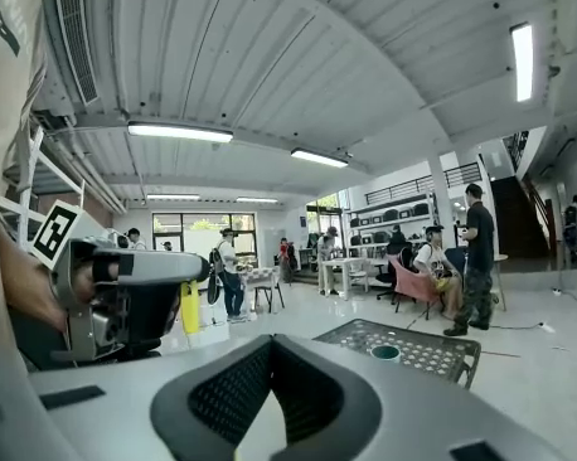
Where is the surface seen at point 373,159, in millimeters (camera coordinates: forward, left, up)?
(3907, -1869, 1571)

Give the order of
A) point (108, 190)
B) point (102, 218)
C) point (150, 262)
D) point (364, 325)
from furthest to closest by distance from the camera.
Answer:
point (102, 218) > point (108, 190) > point (364, 325) > point (150, 262)

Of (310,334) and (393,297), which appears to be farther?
(393,297)

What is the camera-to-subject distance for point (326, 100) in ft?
7.086

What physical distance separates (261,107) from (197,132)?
87.5 cm

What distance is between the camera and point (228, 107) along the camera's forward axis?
2108 millimetres

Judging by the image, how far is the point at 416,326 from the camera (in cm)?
192.0

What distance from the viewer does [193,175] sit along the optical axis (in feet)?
12.430

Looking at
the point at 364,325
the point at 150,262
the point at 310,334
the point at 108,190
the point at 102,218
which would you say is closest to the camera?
the point at 150,262

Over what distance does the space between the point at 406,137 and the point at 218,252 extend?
12.601 feet

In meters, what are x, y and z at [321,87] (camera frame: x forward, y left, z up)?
(1.941, -0.405, 1.672)

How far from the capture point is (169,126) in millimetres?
1716

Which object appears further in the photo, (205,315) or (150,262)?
(205,315)

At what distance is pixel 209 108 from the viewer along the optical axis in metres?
2.058

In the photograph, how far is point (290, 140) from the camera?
120.03 inches

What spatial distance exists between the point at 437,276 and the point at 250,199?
4.489 metres

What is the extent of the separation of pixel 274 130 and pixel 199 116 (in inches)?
43.34

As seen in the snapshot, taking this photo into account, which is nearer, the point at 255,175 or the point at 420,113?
the point at 420,113

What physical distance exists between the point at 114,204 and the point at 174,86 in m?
3.657

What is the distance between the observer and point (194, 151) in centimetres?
293.2

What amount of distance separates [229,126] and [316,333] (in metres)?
3.063

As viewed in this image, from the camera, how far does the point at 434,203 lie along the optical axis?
10.603ft

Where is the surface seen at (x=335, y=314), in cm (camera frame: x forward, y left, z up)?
(280.6, -76.1, -131.8)
